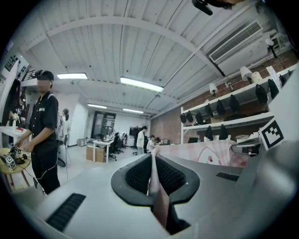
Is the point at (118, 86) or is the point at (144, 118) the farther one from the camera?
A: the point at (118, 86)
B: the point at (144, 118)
B

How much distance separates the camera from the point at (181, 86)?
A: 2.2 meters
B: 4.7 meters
A

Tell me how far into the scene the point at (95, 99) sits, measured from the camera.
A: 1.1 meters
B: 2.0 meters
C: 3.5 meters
C

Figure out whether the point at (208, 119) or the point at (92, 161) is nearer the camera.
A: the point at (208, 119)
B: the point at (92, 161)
A

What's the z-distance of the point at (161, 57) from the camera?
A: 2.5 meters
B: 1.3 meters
B

